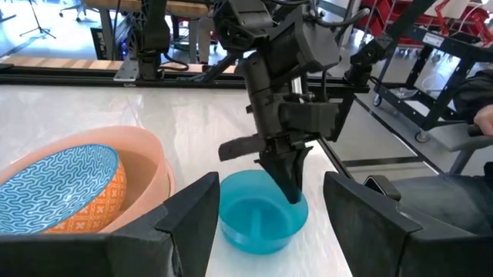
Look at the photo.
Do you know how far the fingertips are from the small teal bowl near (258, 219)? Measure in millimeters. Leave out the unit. 244
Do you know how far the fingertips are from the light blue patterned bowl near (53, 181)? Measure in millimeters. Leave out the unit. 280
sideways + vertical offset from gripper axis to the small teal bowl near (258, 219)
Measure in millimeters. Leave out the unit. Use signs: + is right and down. 2, 161
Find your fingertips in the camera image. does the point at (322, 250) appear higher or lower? lower
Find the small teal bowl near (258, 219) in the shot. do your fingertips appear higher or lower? higher
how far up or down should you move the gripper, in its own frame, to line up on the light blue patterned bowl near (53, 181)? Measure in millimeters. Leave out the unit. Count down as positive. 80
